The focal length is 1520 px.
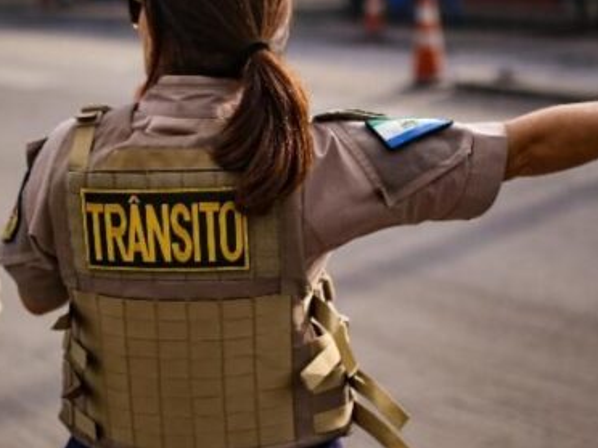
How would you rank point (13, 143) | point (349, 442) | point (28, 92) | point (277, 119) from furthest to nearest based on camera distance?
point (28, 92) → point (13, 143) → point (349, 442) → point (277, 119)

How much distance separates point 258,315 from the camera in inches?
91.4

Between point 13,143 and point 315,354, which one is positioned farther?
point 13,143

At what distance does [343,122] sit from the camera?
2362mm

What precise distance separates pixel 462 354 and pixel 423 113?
723cm

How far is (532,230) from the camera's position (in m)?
8.72

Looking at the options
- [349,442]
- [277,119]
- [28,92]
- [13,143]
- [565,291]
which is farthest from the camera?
[28,92]

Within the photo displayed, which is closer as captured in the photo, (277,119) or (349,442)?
(277,119)

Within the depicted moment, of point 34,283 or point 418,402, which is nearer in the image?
point 34,283

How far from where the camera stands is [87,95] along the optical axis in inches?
556

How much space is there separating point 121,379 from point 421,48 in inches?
526

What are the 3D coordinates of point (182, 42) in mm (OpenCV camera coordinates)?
(-179, -279, 2326)

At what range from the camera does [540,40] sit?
21311 millimetres

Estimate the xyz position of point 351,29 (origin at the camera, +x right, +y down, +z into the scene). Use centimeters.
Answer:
(80, -299, 2336)

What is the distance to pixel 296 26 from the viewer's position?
23.8m

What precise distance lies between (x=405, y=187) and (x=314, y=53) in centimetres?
1663

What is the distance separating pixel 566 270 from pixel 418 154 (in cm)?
568

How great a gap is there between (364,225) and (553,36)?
20.3 m

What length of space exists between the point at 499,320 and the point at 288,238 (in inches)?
189

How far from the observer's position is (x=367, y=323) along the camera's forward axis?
6915 mm

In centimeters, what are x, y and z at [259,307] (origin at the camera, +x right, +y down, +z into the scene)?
(-6, 13, 232)

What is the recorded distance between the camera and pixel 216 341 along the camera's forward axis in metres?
2.32

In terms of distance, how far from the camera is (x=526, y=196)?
964 centimetres
